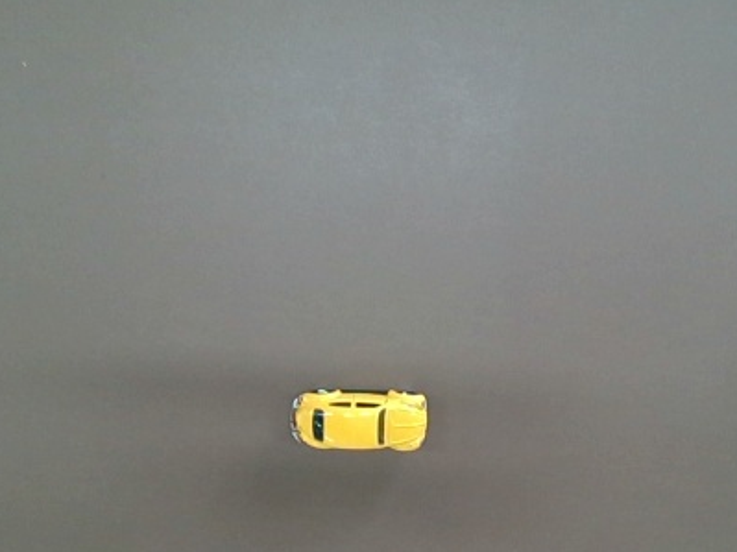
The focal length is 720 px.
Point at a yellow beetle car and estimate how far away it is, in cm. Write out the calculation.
Position in the image: (329, 420)
Edges: (290, 417), (427, 421)
Apparent size = sqrt((427 - 290)^2 + (421 - 417)^2) = 137 px
True size ≈ 10.9 cm
Depth = focal length * true size / apparent size = 720 * 10.9 / 137 = 57.3 cm
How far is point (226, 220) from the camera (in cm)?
56.4
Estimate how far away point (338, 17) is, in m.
0.537
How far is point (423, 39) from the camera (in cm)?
54.1
